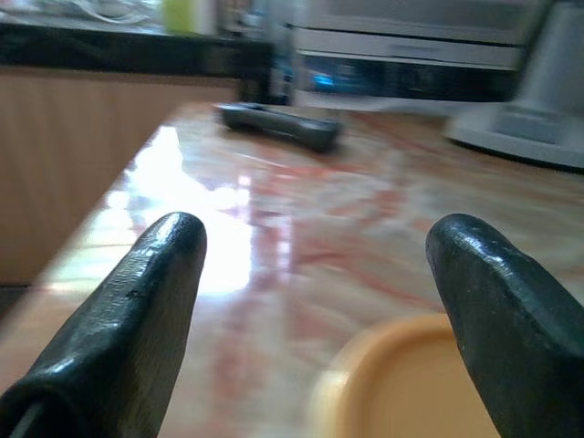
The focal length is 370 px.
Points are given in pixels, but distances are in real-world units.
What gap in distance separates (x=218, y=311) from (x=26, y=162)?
0.950 m

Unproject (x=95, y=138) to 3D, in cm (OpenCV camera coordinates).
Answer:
(-49.2, -19.6, 92.1)

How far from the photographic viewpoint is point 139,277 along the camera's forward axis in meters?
0.069

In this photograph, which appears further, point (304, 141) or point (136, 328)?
point (304, 141)

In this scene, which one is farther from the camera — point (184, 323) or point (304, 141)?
point (304, 141)

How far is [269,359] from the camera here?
218mm

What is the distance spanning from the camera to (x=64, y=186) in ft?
3.150

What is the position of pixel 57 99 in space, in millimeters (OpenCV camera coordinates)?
(-567, -283, 889)

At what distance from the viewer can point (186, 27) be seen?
901mm

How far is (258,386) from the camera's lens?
0.202 m

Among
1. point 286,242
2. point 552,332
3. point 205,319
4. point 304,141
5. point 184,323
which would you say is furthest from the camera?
point 304,141

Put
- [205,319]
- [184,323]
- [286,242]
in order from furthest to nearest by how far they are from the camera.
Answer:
[286,242] > [205,319] > [184,323]

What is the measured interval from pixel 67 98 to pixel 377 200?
33.06 inches

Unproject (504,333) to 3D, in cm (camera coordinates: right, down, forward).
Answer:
(4.0, 2.2, 7.0)

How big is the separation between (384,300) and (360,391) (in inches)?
4.50

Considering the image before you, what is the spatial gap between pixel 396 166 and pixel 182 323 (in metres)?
0.448

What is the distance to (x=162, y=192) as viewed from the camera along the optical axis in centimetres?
37.4

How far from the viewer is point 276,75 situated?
35.26 inches

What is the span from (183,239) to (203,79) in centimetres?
88.7

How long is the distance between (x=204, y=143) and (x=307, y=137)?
0.145 meters

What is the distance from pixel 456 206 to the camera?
1.324 feet

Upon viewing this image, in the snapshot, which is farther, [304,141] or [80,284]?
[304,141]

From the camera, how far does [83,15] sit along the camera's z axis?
2.956 feet
